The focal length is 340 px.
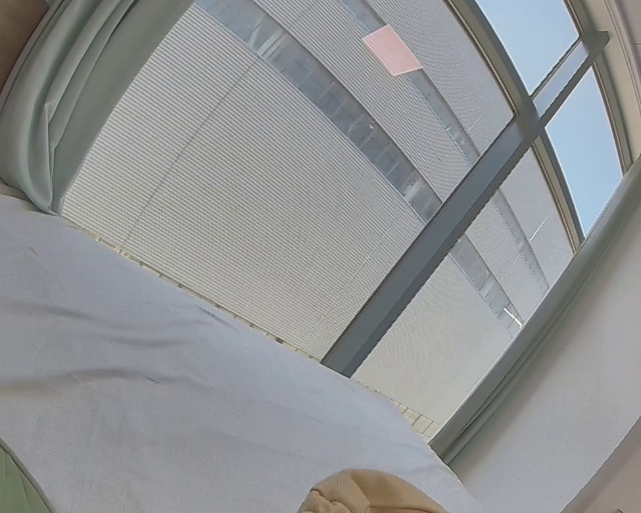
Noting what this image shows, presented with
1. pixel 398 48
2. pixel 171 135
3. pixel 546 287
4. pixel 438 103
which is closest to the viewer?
pixel 171 135

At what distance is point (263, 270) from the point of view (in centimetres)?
135.1

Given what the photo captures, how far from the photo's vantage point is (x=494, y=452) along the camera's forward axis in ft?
5.405

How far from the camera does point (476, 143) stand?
1.615 meters

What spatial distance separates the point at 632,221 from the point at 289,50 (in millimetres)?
2400

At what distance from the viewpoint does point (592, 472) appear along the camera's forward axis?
4.010ft

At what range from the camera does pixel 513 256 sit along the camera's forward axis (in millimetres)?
1784

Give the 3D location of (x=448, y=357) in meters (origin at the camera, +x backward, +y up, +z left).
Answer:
(-1.769, -0.543, -0.718)

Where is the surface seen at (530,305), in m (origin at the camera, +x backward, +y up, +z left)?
(-1.969, -0.257, -1.363)

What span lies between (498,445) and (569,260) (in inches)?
53.16

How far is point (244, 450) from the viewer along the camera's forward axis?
0.501 meters

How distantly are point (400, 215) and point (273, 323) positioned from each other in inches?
29.16

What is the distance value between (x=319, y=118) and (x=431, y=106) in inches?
20.93

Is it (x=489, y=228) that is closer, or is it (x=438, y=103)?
(x=438, y=103)

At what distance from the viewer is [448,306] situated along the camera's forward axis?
5.478 feet

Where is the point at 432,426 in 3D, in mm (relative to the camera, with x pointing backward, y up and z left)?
(-1870, -1038, -708)

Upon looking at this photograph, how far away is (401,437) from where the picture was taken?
1.139m

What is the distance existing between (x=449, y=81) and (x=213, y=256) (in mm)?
1256

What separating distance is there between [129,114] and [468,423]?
2.196 m

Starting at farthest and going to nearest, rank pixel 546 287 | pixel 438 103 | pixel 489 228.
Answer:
pixel 546 287 → pixel 489 228 → pixel 438 103

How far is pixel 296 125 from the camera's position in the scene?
125.7 cm

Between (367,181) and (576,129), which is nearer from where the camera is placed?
(367,181)

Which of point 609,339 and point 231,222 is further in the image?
point 609,339
